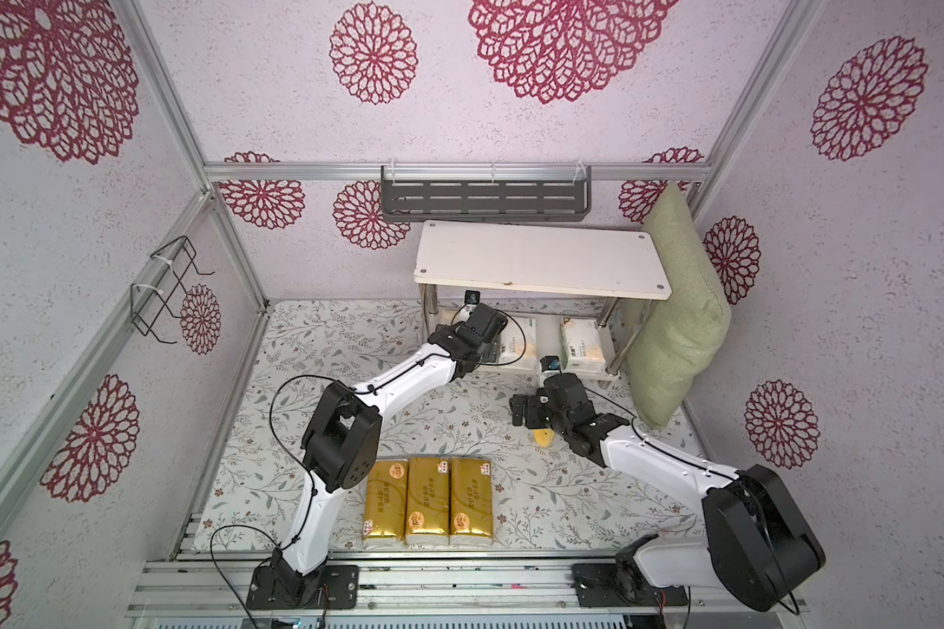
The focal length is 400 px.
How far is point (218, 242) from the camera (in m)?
1.06
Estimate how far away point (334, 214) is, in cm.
105.9
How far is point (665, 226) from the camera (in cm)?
87.4
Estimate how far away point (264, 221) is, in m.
1.07
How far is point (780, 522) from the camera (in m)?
0.44
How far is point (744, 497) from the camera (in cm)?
47.6
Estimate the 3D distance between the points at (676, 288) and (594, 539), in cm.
52.3
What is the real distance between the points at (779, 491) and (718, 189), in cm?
78.8
